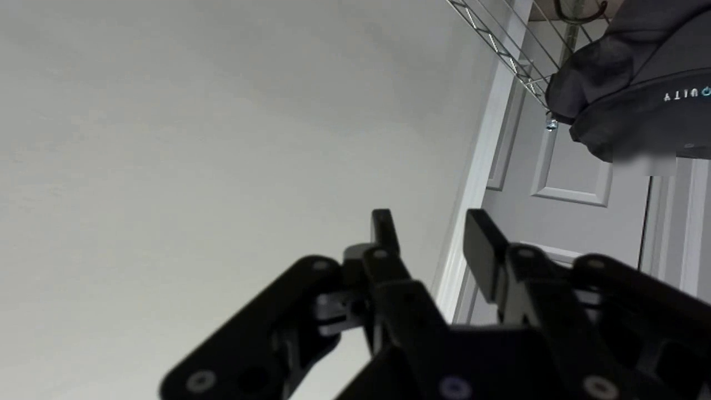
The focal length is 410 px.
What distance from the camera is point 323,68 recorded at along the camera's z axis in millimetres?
727

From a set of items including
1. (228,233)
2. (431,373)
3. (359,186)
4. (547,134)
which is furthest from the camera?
(547,134)

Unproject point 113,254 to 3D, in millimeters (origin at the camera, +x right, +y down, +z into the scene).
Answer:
(-327, 72, 546)

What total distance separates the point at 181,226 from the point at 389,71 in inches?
18.79

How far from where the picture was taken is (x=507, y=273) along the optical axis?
132 mm

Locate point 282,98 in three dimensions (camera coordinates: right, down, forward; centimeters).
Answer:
(-12.7, -17.3, 68.3)

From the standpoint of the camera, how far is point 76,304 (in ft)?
1.714

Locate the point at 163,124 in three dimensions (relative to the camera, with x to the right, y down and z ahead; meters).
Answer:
(-0.281, -0.110, 0.590)

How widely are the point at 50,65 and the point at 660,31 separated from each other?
30.09 inches

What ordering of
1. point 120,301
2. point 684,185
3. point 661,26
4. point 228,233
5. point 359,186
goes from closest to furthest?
point 661,26
point 120,301
point 228,233
point 359,186
point 684,185

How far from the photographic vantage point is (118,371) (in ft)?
1.762

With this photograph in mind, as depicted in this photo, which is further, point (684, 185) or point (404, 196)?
point (684, 185)

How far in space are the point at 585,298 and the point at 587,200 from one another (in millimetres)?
1482

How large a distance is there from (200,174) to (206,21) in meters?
0.242

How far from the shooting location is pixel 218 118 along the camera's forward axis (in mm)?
628

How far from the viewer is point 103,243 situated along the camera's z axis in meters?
0.541

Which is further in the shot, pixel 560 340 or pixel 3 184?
pixel 3 184

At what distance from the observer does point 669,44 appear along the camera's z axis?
482 millimetres

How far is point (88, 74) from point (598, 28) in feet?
2.378

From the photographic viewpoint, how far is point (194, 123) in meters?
0.610

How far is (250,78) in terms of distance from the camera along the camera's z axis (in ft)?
2.164

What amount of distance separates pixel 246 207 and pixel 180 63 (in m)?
0.236

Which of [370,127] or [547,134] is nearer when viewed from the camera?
[370,127]
